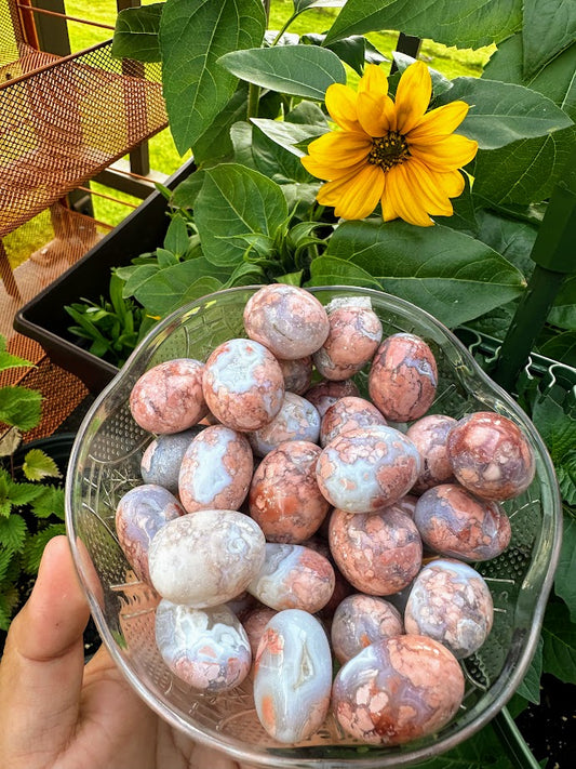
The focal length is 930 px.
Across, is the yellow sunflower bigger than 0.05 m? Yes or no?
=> Yes
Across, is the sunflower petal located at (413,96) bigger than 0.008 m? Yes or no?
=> Yes
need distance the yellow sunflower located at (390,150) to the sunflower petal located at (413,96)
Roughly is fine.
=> Approx. 0.04 m
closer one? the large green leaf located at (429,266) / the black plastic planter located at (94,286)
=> The large green leaf
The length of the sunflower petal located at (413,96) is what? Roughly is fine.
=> Approx. 0.04 m
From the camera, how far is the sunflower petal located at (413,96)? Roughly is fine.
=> Approx. 0.51 m
